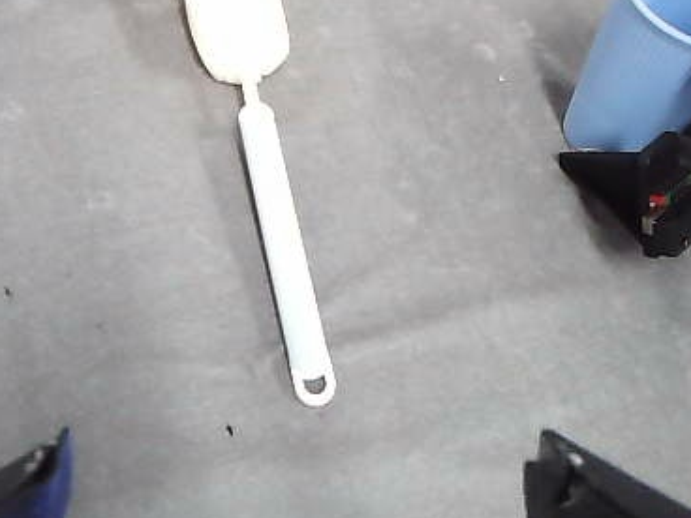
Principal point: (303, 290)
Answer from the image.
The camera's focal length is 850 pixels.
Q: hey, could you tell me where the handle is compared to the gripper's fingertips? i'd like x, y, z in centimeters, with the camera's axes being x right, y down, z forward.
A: (0.4, 1.1, 25.7)
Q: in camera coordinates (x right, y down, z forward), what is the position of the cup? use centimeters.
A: (17.1, -11.2, 40.3)
